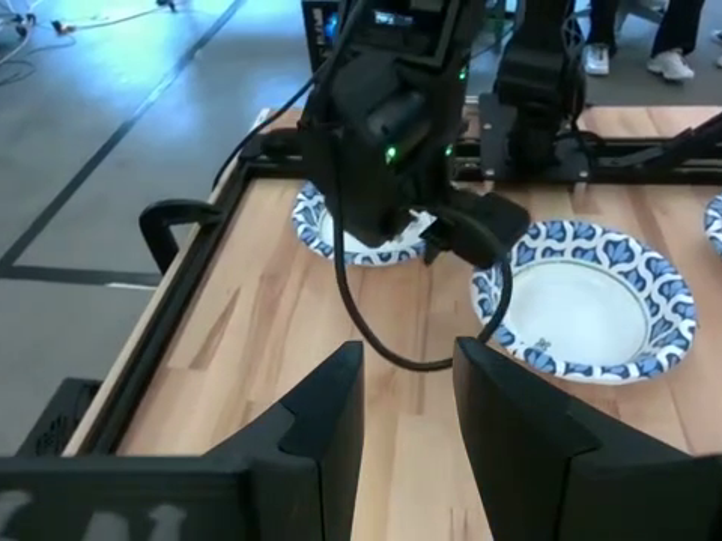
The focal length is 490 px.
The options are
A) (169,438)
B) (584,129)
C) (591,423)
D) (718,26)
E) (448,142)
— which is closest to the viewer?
(591,423)

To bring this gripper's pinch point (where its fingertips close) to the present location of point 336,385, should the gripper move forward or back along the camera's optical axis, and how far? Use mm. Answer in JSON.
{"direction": "back", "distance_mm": 30}

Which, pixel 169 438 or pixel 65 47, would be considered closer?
pixel 169 438

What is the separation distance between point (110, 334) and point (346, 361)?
1723mm

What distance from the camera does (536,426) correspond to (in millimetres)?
65

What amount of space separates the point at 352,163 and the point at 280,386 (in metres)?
0.227

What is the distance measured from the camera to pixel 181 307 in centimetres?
49.5

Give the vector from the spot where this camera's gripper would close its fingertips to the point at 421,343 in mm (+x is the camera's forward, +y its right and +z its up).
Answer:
(338, 46, -47)

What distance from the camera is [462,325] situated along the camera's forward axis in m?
0.458

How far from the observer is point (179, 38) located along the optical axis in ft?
11.117

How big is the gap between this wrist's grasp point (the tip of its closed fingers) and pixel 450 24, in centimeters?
22.2

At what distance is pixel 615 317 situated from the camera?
43.4 centimetres

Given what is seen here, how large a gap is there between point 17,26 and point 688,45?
4.417 metres

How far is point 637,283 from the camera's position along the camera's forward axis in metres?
0.444

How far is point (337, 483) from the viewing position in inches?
2.68

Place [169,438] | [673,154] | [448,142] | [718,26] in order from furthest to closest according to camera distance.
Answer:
[718,26] → [673,154] → [169,438] → [448,142]

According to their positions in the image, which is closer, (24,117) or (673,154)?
(673,154)

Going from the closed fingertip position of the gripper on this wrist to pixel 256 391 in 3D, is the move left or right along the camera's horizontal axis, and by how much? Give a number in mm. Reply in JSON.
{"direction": "left", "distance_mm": 101}

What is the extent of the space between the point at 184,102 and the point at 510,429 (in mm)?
2977

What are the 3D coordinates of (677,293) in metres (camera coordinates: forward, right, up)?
(0.408, 0.267, -0.020)

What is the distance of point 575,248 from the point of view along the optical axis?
477 mm

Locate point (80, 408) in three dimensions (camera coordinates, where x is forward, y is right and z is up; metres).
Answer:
(0.724, -0.421, -0.207)

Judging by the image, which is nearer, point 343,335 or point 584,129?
point 343,335

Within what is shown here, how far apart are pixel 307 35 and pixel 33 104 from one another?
1766 millimetres

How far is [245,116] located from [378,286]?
228.2 centimetres

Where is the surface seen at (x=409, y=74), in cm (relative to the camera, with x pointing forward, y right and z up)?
(28.2, 2.8, 11.3)

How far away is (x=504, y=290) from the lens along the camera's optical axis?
0.367 meters
